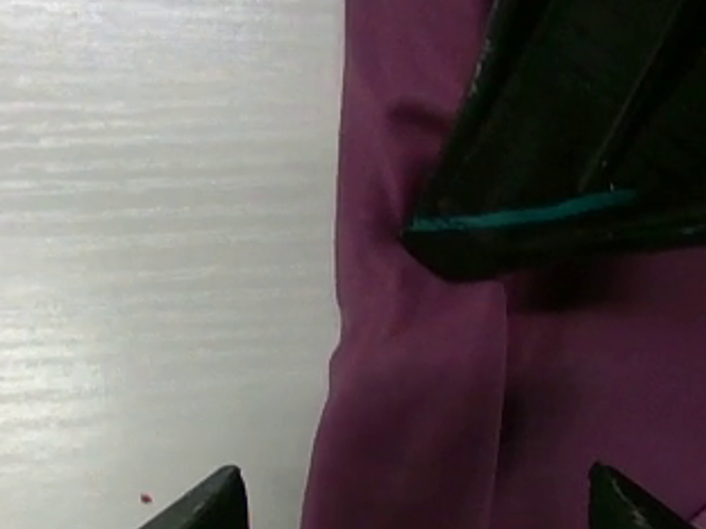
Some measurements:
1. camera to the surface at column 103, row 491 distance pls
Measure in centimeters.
Approx. 17.6 cm.
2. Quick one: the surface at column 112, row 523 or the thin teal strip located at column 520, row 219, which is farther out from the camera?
The surface at column 112, row 523.
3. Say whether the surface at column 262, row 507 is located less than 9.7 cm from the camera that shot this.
No.
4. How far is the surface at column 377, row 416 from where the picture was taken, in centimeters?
Approx. 16.0 cm.
